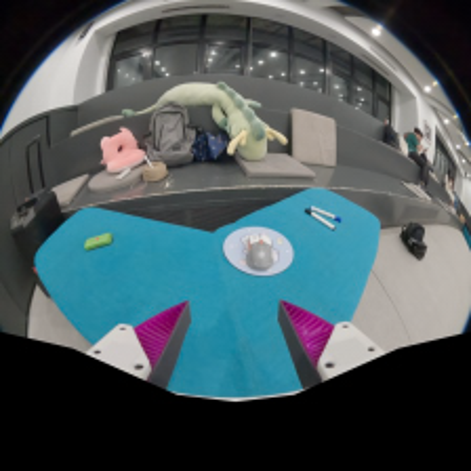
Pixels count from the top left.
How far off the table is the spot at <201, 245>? 0.0 cm
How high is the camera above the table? 35.6 cm
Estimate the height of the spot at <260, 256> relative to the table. 3.6 cm
